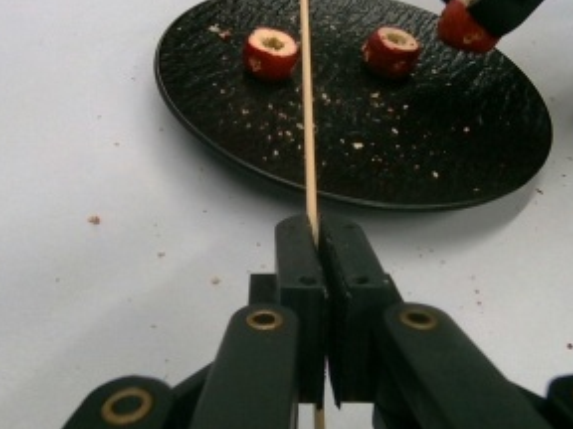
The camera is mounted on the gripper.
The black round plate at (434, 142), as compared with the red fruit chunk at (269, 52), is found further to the right in the image.
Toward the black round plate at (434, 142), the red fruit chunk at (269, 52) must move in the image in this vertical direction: down.
